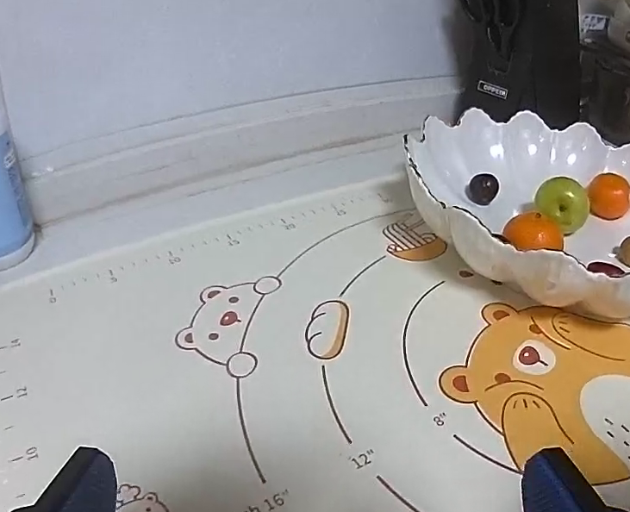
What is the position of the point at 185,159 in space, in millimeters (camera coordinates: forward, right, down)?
(499, -125, -95)

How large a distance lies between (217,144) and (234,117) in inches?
1.33

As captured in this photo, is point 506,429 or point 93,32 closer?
point 506,429

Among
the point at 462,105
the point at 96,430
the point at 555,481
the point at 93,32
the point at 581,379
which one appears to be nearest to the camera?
the point at 555,481

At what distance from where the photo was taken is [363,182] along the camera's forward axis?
1.670 feet

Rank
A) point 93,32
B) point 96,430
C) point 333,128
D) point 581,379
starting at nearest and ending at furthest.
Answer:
point 96,430 < point 581,379 < point 93,32 < point 333,128

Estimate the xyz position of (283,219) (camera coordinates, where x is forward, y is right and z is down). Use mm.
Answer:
(448, -27, -31)

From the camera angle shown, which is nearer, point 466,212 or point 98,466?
point 98,466

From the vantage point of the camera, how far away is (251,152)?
0.53 metres

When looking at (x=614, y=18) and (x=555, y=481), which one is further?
(x=614, y=18)

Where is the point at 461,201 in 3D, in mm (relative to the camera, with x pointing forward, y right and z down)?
(454, 128, -49)

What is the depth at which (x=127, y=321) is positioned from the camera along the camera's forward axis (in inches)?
13.26

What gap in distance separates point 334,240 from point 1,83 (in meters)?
0.32

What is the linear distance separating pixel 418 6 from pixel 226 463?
538 millimetres

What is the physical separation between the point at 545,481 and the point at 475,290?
0.28m

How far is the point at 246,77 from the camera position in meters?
0.51

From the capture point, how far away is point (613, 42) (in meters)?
0.64

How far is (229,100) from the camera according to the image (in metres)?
0.51

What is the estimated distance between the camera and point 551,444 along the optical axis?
0.25 meters

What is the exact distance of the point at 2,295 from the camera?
1.182ft

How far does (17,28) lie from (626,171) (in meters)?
0.57

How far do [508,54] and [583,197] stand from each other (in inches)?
9.28

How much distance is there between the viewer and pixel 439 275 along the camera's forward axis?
1.258 feet
